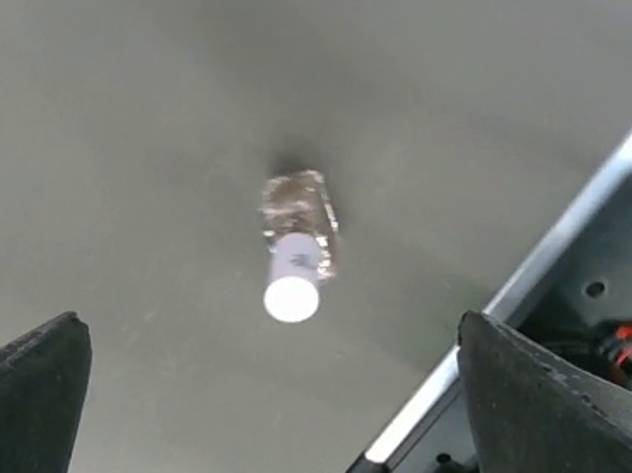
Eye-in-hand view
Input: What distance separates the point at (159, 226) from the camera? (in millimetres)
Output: 267 millimetres.
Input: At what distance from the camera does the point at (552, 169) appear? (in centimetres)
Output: The camera is 25.0 centimetres from the point at (552, 169).
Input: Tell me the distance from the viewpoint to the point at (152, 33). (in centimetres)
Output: Close to 23.6 centimetres.
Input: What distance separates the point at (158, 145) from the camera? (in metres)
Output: The depth is 0.253 metres.
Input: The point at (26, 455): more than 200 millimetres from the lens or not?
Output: no
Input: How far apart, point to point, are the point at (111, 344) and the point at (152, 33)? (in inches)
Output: The distance is about 5.4 inches.
